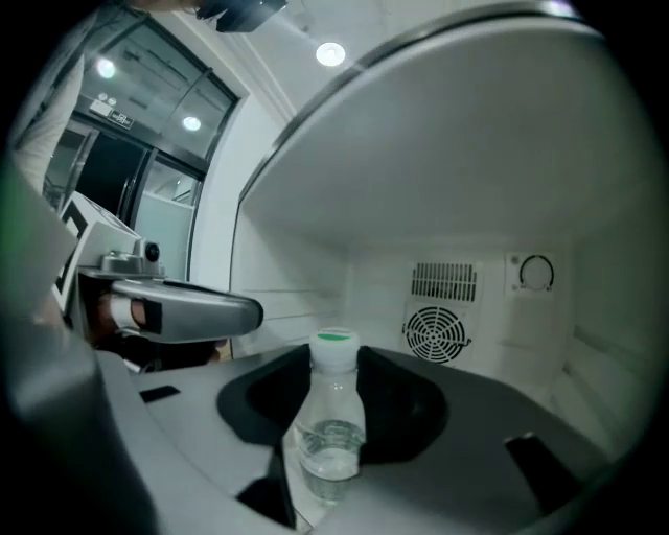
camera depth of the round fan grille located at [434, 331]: 0.183 metres.
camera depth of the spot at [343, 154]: 0.080 metres.
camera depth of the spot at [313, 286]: 0.259 metres.
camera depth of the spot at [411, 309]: 0.217 metres.
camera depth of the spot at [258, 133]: 2.468 metres.
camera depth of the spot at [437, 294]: 0.195 metres.
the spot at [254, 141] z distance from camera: 2.436 metres.
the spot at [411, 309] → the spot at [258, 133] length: 4.051 metres.
